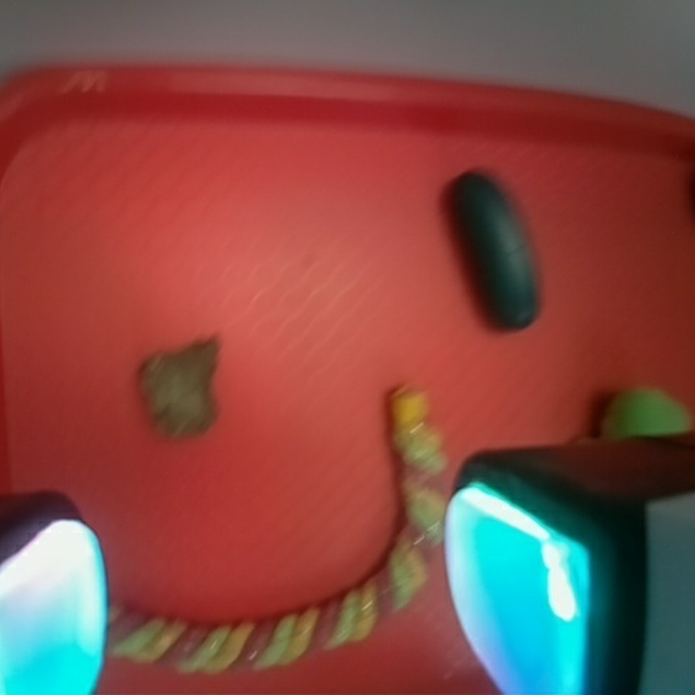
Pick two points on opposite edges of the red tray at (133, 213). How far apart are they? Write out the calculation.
Real size: about 21.7 cm
Opposite edges: (351, 76), (351, 582)
Size in the image = 582 - 76 = 506 px
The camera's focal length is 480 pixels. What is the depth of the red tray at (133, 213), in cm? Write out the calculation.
Depth = focal length * real size / size in the image = 480 * 21.7 / 506 = 20.6 cm
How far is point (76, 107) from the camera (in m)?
0.18
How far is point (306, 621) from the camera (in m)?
0.20
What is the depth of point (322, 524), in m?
0.21
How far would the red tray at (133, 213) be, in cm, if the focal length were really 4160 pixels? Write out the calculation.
Depth = focal length * real size / size in the image = 4160 * 21.7 / 506 = 178.4 cm
